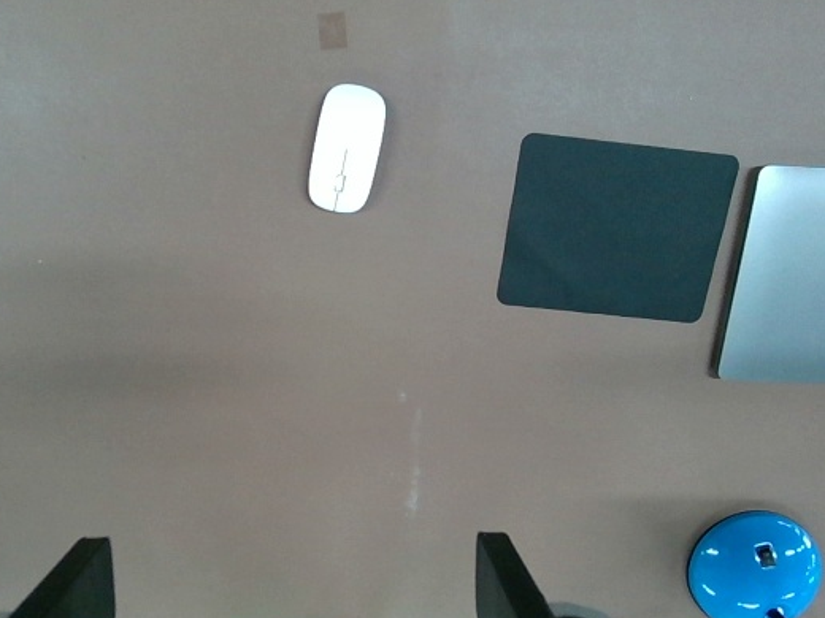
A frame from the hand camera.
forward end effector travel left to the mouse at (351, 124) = 400 millimetres
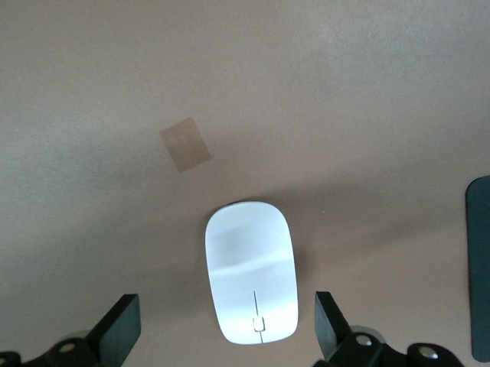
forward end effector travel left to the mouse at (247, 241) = 41 millimetres
